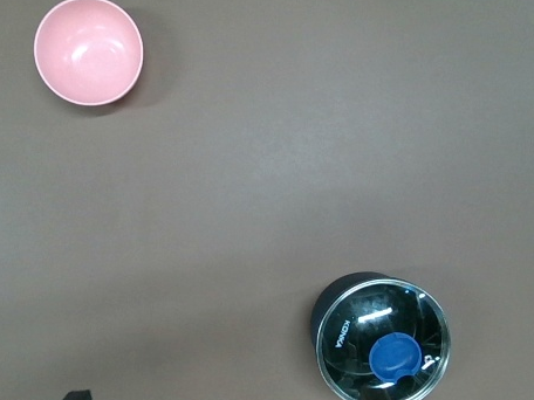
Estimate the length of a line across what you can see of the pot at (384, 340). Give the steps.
Physical span ≈ 17.3 cm
Opposite edges: (312, 340), (450, 340)
Span in the image = 450 - 312 = 138 px
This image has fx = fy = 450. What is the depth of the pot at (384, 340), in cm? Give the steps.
Distance = focal length * physical span / span in the image = 450 * 17.3 / 138 = 56.4 cm
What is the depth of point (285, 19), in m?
0.627
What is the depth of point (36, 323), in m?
0.637
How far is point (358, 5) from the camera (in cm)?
62.9
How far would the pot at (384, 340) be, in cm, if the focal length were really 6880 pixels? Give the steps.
Distance = focal length * physical span / span in the image = 6880 * 17.3 / 138 = 862.5 cm
